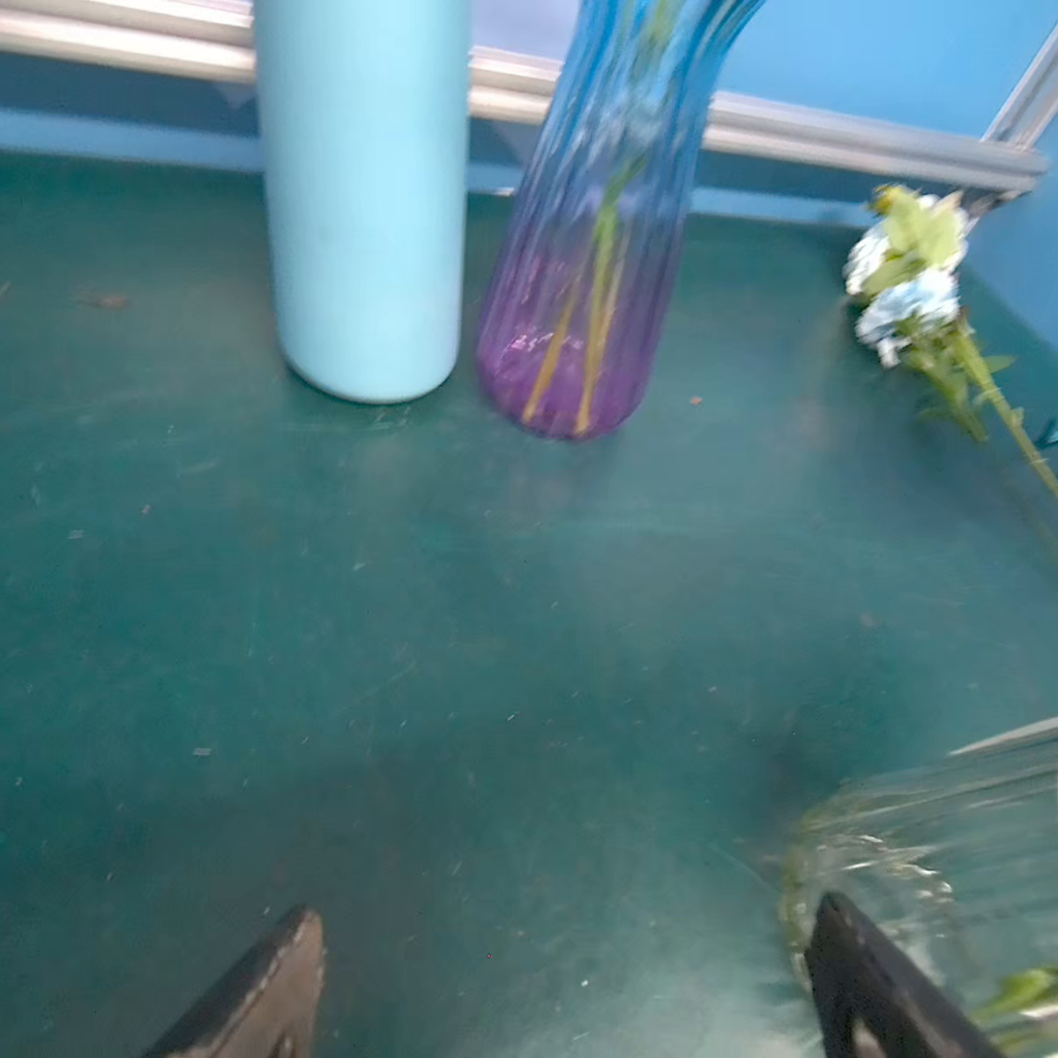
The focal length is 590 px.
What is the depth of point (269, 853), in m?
0.20
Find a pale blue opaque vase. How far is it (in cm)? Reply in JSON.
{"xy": [361, 68], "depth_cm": 21.1}
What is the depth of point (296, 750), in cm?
22.0
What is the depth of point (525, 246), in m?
0.28
